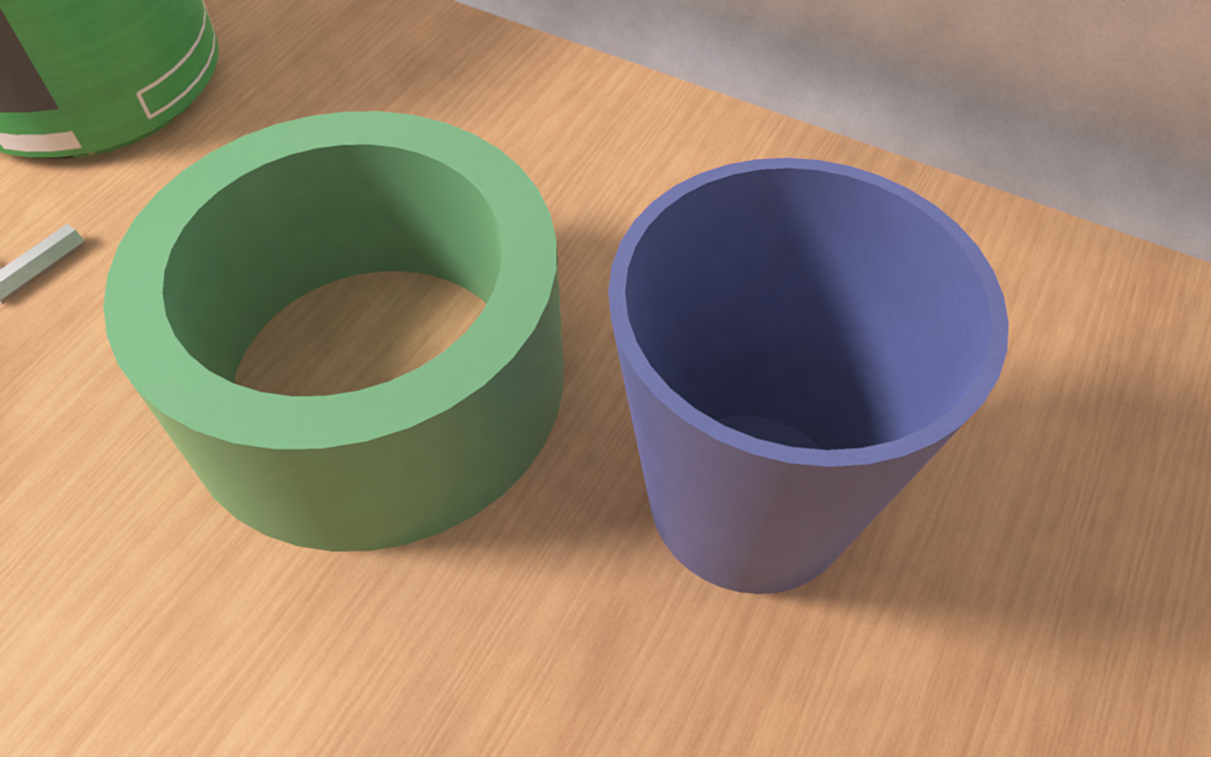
Depth to the cup located at <795, 359>, please. No need to be exact. Answer: 228 mm
Depth to the surface at <1178, 417>, please. No need to be exact. Answer: 251 mm
Depth to the surface at <862, 519>, please. No need to be exact. Answer: 185 mm
